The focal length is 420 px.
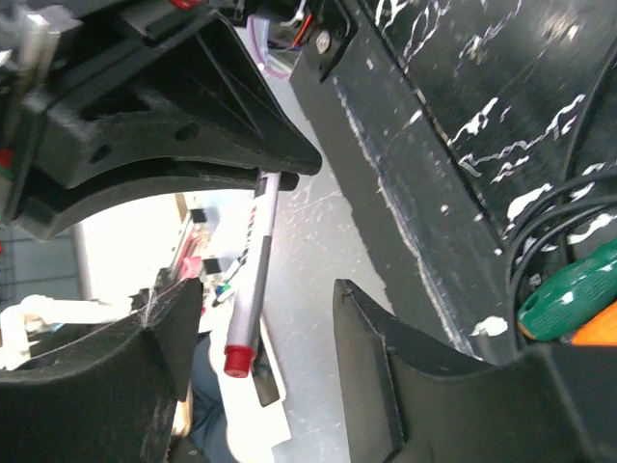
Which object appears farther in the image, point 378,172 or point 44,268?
point 44,268

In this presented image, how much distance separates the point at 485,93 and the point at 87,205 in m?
0.25

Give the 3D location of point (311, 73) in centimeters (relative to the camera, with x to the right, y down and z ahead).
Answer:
(0.3, -16.9, 45.0)

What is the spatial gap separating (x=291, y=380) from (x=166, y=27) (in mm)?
491

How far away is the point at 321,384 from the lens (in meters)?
0.49

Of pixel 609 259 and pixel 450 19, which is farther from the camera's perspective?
pixel 450 19

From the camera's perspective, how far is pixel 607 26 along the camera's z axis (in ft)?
0.73

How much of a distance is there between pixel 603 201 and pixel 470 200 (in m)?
0.09

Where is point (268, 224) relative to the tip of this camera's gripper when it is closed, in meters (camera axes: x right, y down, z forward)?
(0.000, -0.022, 0.015)

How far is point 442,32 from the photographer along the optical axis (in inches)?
12.06

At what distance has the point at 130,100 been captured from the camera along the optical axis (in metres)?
0.13

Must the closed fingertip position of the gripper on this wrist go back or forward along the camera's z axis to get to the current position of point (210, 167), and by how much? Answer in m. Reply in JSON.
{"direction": "forward", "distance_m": 0.023}

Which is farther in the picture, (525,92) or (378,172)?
(378,172)

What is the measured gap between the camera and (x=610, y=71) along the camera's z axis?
0.719 feet

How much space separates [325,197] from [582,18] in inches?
10.42

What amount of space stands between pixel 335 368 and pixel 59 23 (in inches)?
16.84

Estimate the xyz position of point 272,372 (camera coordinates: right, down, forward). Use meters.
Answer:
(-0.052, 0.201, 0.589)

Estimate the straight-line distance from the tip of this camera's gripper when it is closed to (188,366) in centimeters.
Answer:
4.0

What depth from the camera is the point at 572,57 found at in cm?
23.6

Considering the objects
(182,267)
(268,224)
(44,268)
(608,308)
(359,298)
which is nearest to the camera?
(359,298)

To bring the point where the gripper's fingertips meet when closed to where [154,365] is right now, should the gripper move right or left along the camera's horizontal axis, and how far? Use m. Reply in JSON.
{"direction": "left", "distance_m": 0.018}

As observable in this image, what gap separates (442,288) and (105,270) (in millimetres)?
1815

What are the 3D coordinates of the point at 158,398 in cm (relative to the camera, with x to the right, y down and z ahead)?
(-3.3, 3.7, 9.0)

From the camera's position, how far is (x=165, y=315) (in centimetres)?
9.8

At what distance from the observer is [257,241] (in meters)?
0.16

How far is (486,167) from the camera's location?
0.938ft

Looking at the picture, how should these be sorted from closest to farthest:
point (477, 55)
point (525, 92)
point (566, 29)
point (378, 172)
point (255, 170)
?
point (255, 170), point (566, 29), point (525, 92), point (477, 55), point (378, 172)
